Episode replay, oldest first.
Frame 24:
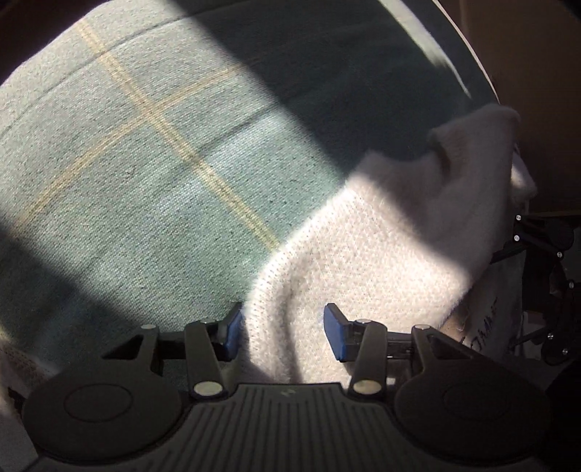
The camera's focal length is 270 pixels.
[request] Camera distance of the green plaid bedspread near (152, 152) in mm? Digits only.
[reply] 121
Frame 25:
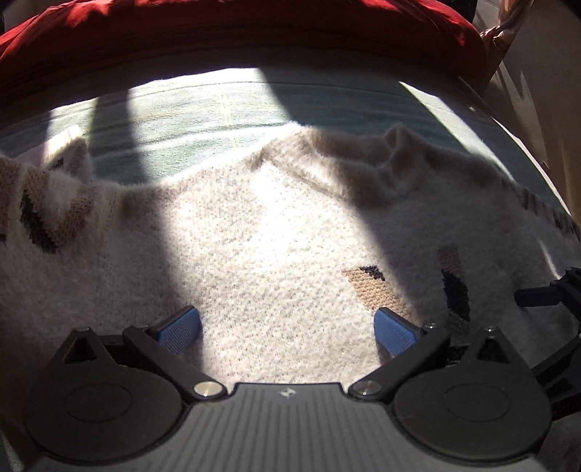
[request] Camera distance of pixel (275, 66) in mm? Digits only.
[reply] 350
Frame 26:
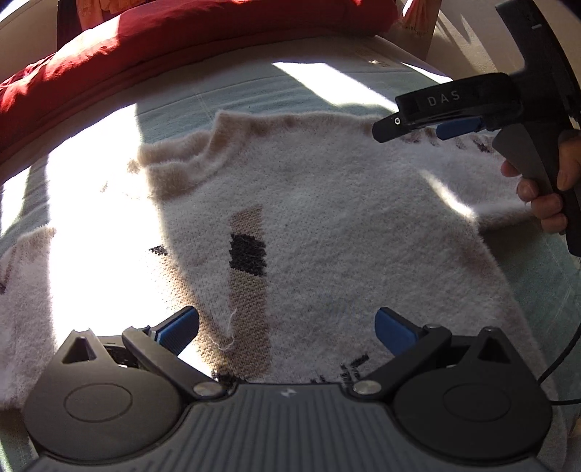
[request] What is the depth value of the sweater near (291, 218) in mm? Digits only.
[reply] 215
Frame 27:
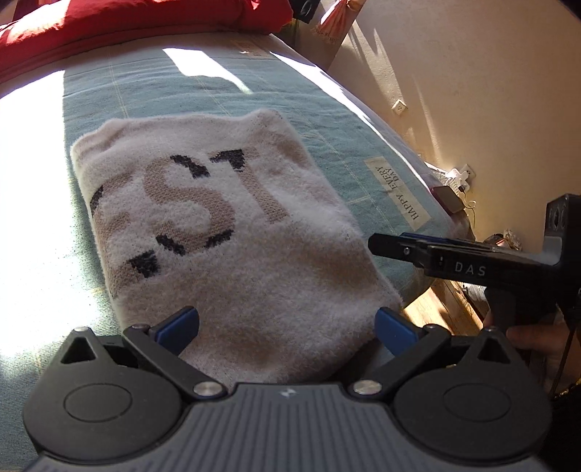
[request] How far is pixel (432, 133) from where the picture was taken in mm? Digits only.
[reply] 1381
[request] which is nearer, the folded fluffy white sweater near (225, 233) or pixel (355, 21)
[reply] folded fluffy white sweater near (225, 233)
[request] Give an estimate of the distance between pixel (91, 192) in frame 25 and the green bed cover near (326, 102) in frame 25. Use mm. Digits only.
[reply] 277
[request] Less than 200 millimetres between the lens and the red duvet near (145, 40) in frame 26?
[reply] no
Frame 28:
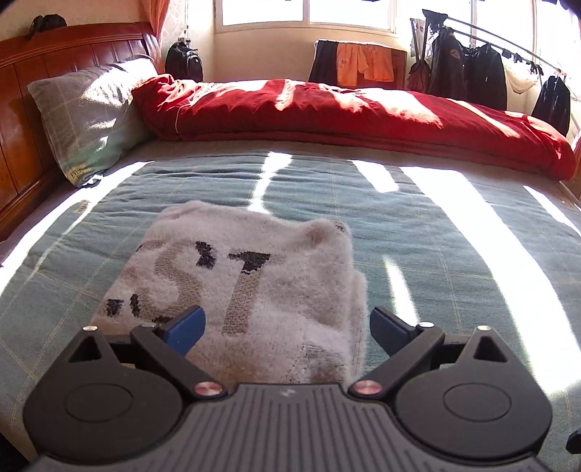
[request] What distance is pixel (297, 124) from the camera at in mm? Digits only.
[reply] 742
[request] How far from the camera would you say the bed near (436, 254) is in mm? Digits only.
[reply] 361
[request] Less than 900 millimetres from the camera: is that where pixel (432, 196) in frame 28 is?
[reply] yes
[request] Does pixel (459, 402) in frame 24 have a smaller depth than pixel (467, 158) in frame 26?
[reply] yes
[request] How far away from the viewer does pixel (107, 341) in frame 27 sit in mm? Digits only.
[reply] 77
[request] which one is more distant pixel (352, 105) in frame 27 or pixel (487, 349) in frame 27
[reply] pixel (352, 105) in frame 27
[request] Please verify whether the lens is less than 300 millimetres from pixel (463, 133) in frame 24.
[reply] yes
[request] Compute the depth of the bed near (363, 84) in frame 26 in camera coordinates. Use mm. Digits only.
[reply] 404
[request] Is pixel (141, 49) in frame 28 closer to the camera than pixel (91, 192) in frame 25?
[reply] no
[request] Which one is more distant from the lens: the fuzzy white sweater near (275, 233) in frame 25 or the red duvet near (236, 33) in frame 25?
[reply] red duvet
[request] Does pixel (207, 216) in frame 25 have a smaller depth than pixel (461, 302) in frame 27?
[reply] yes
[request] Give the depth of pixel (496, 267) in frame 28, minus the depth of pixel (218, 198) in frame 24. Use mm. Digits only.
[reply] 196
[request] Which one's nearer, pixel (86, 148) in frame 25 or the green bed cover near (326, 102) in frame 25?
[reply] pixel (86, 148) in frame 25
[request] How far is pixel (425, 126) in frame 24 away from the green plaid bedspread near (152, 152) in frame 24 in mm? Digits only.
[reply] 241
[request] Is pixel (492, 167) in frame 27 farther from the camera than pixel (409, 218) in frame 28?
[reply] yes
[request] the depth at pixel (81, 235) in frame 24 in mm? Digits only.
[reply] 103
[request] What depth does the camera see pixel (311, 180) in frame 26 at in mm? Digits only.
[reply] 241
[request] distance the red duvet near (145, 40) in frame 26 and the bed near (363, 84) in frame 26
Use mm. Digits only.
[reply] 433
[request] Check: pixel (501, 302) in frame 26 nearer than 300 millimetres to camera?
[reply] yes
